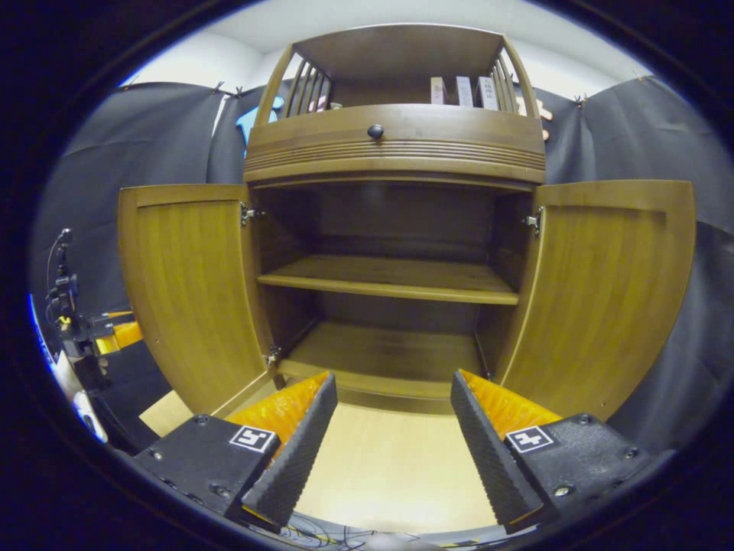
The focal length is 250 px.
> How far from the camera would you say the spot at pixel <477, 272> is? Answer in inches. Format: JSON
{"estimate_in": 21.6}
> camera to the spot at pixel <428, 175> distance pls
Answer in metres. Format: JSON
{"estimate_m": 0.349}
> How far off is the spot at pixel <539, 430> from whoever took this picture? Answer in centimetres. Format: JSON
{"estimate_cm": 5.6}
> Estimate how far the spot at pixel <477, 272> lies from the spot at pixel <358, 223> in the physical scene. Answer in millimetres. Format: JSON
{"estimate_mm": 417}
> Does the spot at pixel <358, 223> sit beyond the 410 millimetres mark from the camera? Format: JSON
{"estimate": true}
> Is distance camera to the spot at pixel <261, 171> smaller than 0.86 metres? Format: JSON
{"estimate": true}
